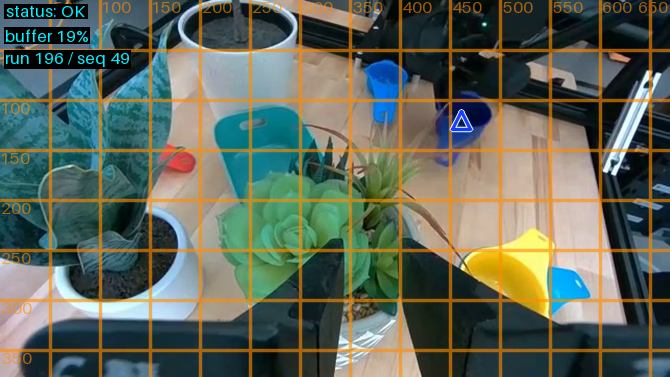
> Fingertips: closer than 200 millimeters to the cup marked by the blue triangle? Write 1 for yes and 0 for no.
0
